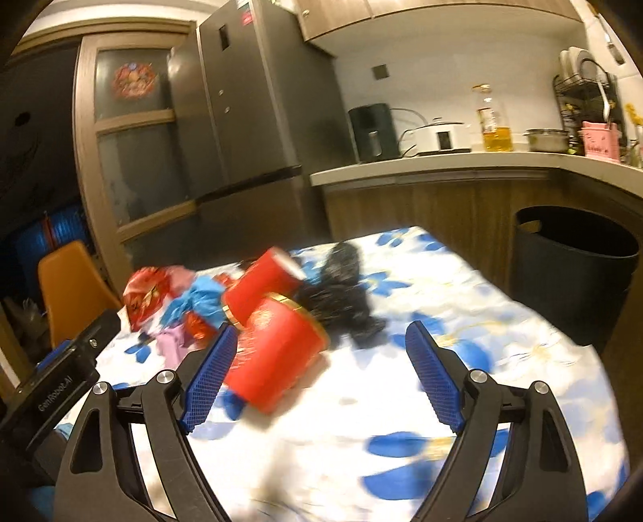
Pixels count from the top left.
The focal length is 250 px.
Estimate depth: the spot at column 245, row 172. Answer in a sentence.
=> The distance between the camera and the spot at column 245, row 172 comes out to 97.8 centimetres.
Please report the distance between the lens and the spot at column 418, row 244. Answer in a sentence.
=> Seen from the camera, the spot at column 418, row 244 lies at a depth of 46.0 centimetres.
Which one is more distant from the lens: the spot at column 132, row 137 or the spot at column 195, row 443? Answer in a sentence.
=> Of the pair the spot at column 132, row 137 and the spot at column 195, row 443, the one farther out is the spot at column 132, row 137.
Quick one: depth of the spot at column 297, row 235? Answer in a sentence.
=> The estimated depth of the spot at column 297, row 235 from the camera is 99.4 centimetres.
Depth of the spot at column 402, row 431 from the viewer? Answer in a sentence.
=> The z-distance from the camera to the spot at column 402, row 431 is 14.3 centimetres.
